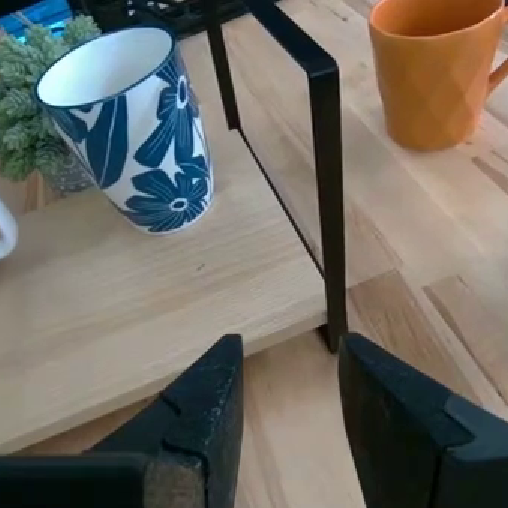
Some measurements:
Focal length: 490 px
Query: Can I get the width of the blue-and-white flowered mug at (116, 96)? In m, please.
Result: 0.074 m
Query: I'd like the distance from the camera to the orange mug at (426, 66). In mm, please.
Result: 326 mm
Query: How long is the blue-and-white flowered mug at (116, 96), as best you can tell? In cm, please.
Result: 12.7 cm
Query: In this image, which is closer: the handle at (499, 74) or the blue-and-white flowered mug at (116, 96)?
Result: the blue-and-white flowered mug
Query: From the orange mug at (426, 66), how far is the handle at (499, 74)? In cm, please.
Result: 8.1 cm
